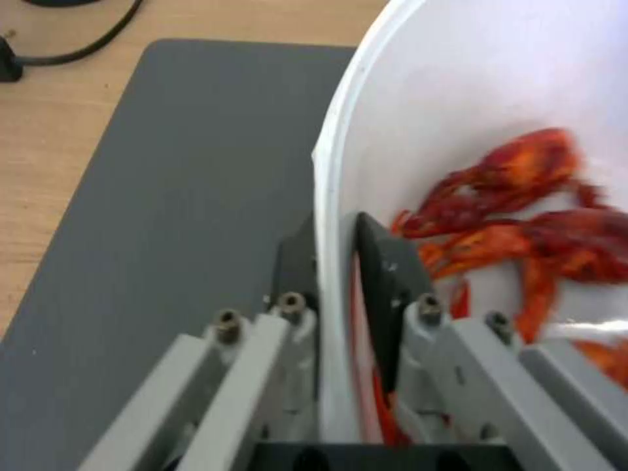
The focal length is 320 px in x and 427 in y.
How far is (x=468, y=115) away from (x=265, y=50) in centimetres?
17.9

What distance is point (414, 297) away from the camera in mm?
94

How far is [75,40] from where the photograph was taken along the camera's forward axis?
0.294 metres

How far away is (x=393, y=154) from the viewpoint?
0.167 metres

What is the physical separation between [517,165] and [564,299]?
0.061 metres

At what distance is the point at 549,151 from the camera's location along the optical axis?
177 millimetres

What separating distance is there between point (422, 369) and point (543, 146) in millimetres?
148

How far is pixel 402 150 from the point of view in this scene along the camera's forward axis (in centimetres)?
17.1

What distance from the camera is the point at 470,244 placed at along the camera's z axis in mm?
180

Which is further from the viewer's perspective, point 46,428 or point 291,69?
point 291,69

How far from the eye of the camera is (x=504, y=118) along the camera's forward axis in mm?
180

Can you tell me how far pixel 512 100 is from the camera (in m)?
0.176

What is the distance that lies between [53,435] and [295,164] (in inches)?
6.63

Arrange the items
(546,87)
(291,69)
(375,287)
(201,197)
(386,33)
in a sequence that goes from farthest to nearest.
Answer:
1. (291,69)
2. (201,197)
3. (546,87)
4. (386,33)
5. (375,287)

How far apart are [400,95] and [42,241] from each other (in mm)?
221

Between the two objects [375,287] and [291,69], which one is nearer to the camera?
[375,287]

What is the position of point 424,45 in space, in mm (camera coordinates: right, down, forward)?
(54, -69, 155)

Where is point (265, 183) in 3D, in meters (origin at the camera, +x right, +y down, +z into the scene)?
(-0.032, -0.025, 0.213)

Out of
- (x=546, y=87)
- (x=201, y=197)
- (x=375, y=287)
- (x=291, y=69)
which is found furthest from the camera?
(x=291, y=69)

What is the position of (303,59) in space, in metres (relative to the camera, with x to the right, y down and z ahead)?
(-0.010, -0.112, 0.274)

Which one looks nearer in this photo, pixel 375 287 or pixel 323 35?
pixel 375 287

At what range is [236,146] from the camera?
228mm
